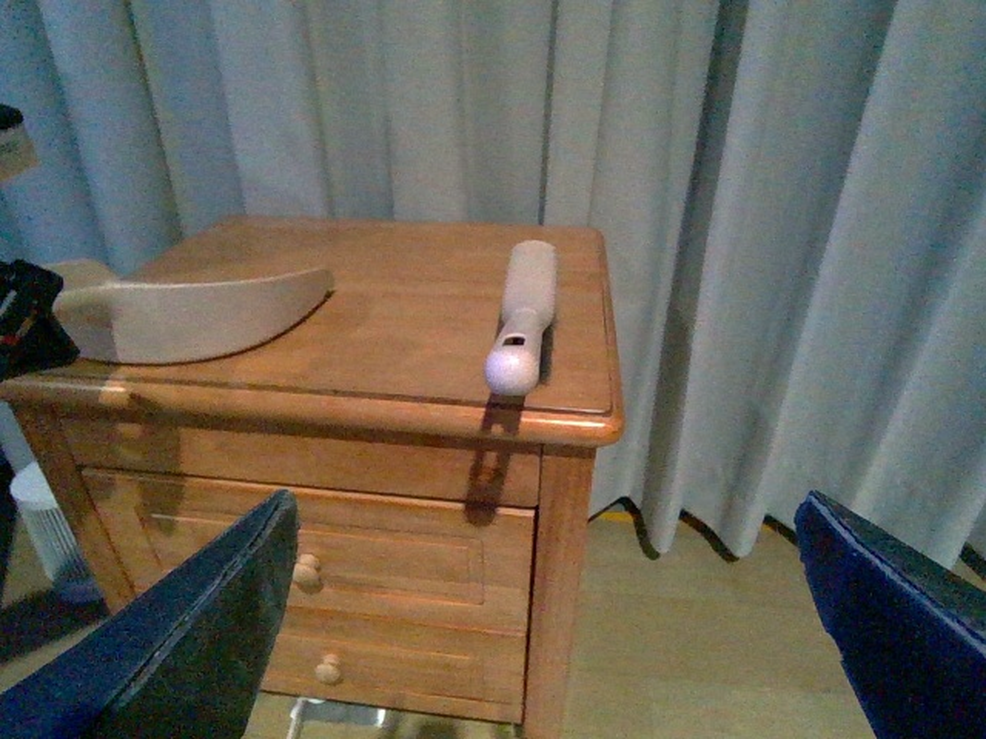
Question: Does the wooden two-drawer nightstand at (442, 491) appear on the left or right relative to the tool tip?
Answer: left

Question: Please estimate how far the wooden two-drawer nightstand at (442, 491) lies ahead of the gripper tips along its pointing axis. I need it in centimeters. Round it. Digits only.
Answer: 28

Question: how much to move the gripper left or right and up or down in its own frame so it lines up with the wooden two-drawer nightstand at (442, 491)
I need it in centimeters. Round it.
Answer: left by 5 / down by 23

